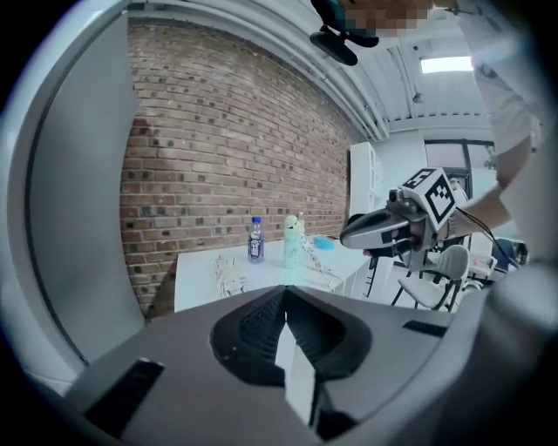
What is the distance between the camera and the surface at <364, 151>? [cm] 141.3cm
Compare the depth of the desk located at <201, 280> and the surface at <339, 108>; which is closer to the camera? the desk located at <201, 280>
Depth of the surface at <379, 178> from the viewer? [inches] 69.9in
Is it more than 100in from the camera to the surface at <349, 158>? nope
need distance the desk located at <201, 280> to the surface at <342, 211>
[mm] 1670mm
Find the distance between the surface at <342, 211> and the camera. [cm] 163.4cm
